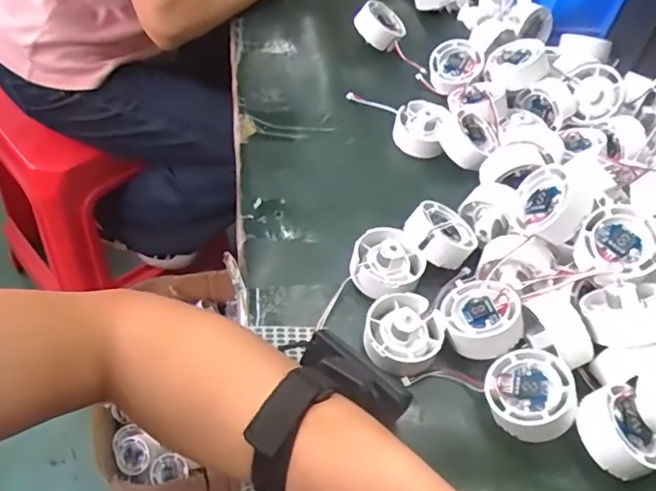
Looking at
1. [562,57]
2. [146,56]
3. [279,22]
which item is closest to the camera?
[562,57]

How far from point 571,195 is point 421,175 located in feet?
0.561

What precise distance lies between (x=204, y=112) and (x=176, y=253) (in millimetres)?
358

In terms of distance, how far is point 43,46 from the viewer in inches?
30.82

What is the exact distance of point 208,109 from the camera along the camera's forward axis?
84.2cm

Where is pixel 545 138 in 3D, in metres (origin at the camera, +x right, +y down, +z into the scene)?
(0.196, -0.096, 0.519)

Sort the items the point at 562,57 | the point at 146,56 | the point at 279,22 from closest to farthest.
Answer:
the point at 562,57
the point at 279,22
the point at 146,56

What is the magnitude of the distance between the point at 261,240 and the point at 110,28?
1.727 feet

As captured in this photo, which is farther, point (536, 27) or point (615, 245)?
point (536, 27)

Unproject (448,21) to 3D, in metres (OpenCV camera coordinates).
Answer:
(0.150, -0.278, 0.715)

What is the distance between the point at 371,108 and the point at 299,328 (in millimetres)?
256

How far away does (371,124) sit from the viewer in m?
0.560

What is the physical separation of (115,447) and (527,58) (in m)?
0.783

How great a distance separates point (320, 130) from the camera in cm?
54.9

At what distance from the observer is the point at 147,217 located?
1017mm

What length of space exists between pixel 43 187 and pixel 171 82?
0.895ft

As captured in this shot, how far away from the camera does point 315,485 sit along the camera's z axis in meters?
0.292

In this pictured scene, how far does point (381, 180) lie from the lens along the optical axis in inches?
20.77

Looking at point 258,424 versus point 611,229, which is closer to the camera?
point 258,424

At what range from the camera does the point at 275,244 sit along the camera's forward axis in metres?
0.463

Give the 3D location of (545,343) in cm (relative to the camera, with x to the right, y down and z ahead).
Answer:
(14.8, 6.7, 39.2)

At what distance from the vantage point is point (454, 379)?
15.70 inches

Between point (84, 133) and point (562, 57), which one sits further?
point (84, 133)
